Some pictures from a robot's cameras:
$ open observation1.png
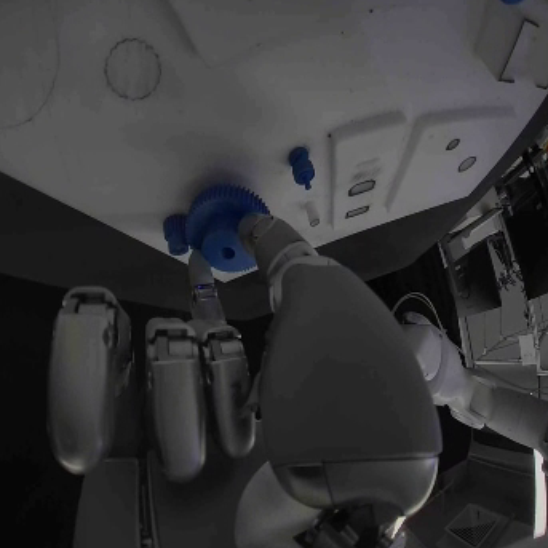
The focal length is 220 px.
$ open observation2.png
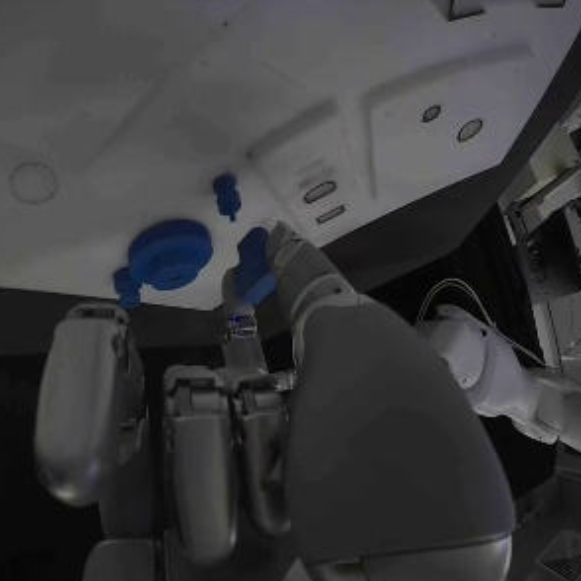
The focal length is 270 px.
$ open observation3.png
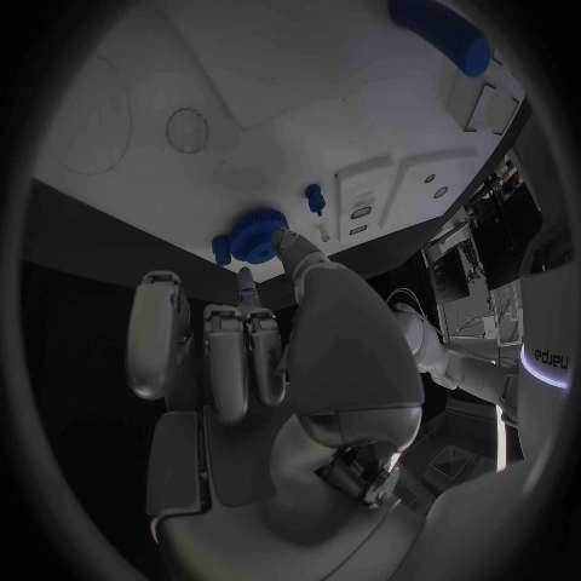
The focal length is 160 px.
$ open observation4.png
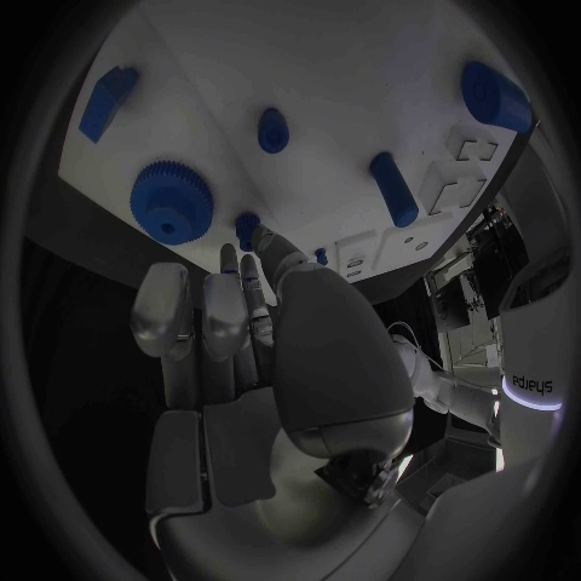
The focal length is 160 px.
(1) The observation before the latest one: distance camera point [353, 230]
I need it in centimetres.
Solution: 19.8 centimeters
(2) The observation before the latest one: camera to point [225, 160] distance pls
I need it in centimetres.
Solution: 8.6 centimeters
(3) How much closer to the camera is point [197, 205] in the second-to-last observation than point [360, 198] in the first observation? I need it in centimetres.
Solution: 7.5 centimeters
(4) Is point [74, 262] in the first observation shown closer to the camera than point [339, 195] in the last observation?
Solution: No
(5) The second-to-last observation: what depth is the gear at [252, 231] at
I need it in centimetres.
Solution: 14.0 centimeters
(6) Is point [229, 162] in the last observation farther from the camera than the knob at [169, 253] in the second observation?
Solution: No
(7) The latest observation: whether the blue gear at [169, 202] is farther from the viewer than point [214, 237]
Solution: No
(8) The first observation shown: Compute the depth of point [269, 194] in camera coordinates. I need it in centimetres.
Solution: 16.3 centimeters
